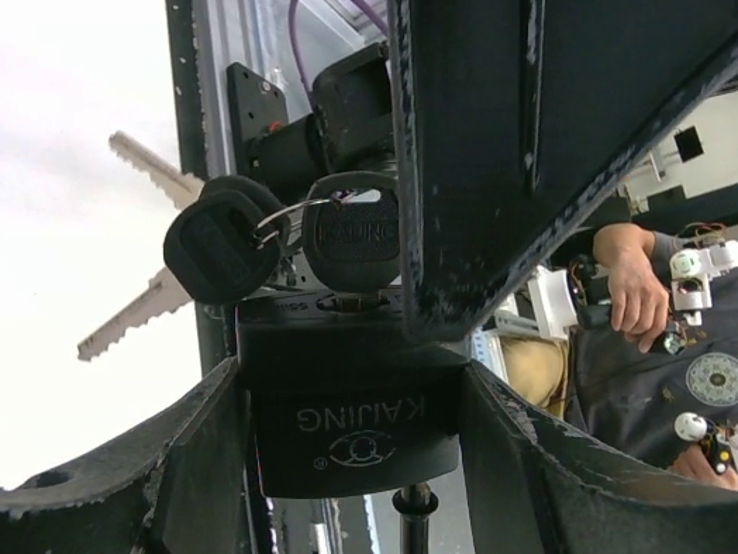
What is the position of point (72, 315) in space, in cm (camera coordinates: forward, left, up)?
(29.3, 16.0, -2.1)

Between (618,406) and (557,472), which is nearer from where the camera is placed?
(557,472)

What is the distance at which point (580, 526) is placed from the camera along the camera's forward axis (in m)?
0.062

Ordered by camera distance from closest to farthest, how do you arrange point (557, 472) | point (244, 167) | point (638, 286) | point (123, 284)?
point (557, 472) → point (123, 284) → point (244, 167) → point (638, 286)

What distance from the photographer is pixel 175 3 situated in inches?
17.50

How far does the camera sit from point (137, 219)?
348 mm

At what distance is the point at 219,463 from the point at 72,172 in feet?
0.896

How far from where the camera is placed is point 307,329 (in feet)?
0.399

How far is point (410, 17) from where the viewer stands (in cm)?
9.0

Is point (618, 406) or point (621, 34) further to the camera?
point (618, 406)

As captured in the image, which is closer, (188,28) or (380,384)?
(380,384)

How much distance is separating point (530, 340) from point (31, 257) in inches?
34.30

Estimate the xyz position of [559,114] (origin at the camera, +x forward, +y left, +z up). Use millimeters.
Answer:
(94, -32, 27)

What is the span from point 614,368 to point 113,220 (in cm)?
100.3

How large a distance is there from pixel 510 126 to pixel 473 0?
0.068ft

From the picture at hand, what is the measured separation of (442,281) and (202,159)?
0.368m

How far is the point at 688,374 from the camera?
39.95 inches

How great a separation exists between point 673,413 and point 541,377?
0.259 meters

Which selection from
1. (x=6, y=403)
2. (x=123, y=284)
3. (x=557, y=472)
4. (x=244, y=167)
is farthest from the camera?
(x=244, y=167)

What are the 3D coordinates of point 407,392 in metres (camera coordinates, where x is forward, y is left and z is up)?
(0.128, -0.009, -0.027)

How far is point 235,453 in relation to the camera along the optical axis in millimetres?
119

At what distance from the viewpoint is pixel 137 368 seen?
0.317 m

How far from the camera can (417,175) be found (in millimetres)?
98
